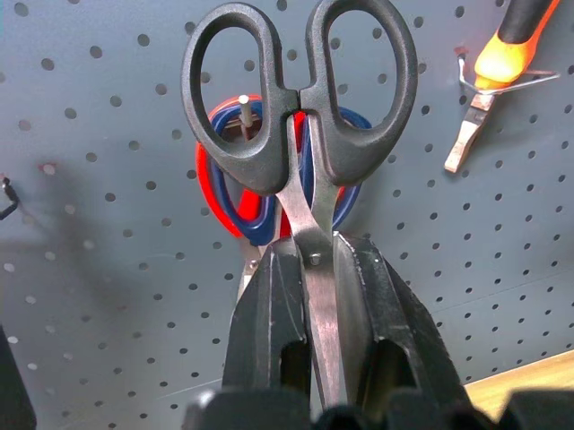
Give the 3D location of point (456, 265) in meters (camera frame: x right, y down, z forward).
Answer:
(0.135, 0.039, 0.281)

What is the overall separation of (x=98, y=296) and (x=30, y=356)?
0.074 m

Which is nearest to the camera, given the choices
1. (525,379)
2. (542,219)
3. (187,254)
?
(187,254)

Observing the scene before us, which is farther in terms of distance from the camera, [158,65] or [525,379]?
[525,379]

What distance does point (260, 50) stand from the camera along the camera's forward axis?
0.316ft

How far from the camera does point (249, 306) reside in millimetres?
74

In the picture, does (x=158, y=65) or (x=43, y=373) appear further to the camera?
(x=43, y=373)

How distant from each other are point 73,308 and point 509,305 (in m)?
0.351

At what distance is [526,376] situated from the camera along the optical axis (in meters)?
0.322

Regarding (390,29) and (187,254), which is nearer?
(390,29)

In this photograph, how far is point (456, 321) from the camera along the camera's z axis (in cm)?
30.6

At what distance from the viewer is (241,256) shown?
243mm

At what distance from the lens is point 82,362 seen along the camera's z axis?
0.262 m

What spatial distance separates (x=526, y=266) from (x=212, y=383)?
280 mm

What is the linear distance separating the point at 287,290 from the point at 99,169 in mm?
180

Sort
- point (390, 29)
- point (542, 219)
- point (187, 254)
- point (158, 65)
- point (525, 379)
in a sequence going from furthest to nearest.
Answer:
point (525, 379), point (542, 219), point (187, 254), point (158, 65), point (390, 29)

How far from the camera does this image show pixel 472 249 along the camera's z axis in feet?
0.911

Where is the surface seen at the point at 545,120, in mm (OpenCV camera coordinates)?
(179, -67, 242)

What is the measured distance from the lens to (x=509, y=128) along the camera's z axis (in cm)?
24.0

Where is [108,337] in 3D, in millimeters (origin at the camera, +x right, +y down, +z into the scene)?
(-130, 88, 256)

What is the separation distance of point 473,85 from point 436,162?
5.2 cm

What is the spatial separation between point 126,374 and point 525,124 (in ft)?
1.131

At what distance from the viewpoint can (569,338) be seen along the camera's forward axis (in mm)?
334
